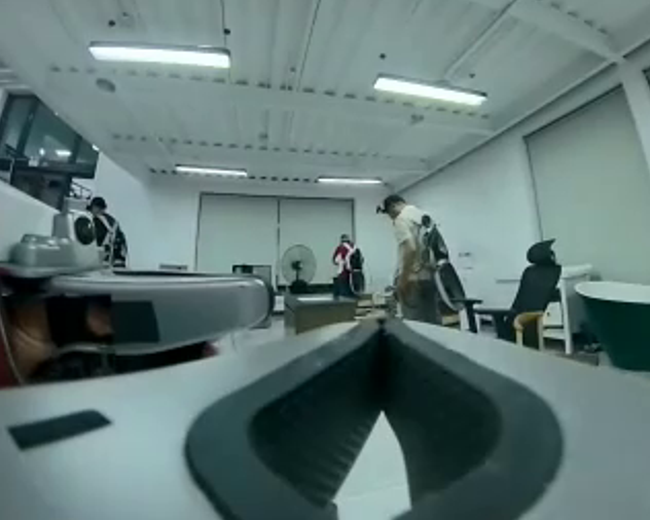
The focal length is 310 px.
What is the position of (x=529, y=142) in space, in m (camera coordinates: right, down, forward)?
(2.600, -1.381, 3.204)

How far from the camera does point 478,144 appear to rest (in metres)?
4.028

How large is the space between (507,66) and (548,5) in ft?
2.954

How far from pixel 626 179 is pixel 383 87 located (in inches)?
99.86

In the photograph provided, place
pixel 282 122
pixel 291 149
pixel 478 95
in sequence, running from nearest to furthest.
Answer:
pixel 478 95, pixel 282 122, pixel 291 149

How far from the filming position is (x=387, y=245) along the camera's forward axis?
5389mm

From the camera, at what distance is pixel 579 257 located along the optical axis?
2.772 metres

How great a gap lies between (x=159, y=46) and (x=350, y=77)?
1.829 m

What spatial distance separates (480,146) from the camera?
405.3cm

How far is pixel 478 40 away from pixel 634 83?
5.483 ft

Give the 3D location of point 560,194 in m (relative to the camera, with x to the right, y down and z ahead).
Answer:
(2.691, -0.620, 2.899)

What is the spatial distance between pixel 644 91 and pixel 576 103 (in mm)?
819

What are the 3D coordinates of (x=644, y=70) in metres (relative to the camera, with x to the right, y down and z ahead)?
(2.905, -1.526, 1.549)

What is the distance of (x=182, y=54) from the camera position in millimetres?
1995

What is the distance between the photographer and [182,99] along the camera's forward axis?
3.026m

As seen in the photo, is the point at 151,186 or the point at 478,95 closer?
the point at 478,95

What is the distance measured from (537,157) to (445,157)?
1771 millimetres

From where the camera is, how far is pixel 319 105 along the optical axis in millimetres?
3167

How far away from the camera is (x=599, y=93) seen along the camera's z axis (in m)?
2.054

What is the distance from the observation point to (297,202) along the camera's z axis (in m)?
5.578

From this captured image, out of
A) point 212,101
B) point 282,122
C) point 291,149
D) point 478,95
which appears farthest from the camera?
point 291,149

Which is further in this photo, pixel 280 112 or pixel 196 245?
pixel 196 245
